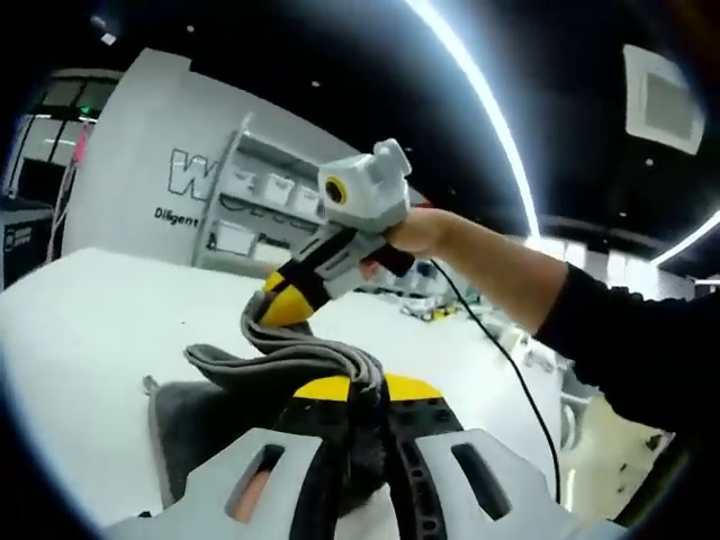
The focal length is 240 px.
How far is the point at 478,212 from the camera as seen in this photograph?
494.0 centimetres

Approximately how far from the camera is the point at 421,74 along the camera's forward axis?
1784 millimetres

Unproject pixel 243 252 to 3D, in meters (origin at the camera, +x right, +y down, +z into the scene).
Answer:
(-1.224, -0.172, 2.207)

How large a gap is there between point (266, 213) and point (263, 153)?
2.398 ft

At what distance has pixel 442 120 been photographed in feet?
7.998

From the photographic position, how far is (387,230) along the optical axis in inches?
9.16

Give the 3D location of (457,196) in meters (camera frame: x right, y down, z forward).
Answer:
(1.904, -1.498, 4.487)

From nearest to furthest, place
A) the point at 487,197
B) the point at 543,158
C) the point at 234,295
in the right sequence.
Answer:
the point at 234,295 < the point at 543,158 < the point at 487,197

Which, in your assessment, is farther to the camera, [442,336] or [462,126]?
[462,126]

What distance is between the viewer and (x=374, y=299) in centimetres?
139.7

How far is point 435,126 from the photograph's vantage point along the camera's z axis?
258.9 cm

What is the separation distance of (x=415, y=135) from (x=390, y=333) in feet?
9.835

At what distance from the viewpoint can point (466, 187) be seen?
13.137ft

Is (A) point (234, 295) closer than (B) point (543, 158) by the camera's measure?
Yes

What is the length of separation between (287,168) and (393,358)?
2623 mm

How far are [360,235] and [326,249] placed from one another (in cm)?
3.7

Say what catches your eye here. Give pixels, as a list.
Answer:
- white table [79, 326]
- grey towel [242, 384]

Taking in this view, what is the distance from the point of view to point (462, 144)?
2.807m
